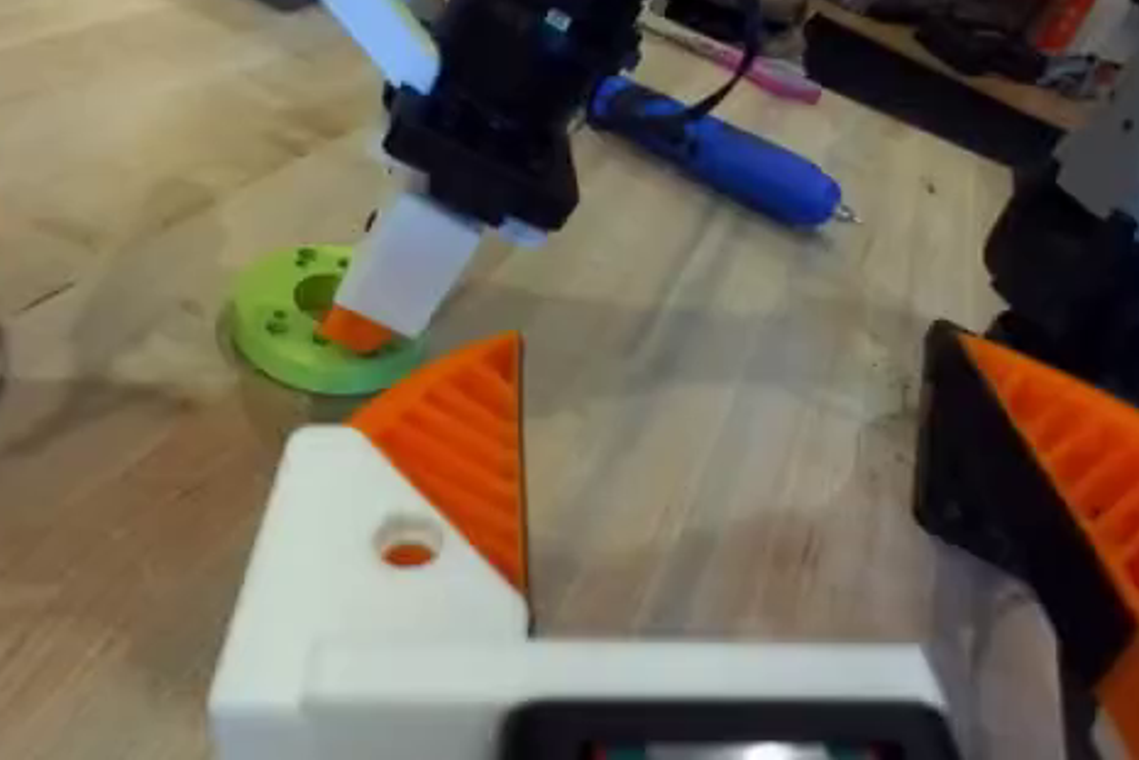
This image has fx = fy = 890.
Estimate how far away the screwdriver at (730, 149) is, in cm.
61.2
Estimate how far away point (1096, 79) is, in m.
1.740
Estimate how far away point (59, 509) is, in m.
0.303
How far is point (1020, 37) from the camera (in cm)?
174.7
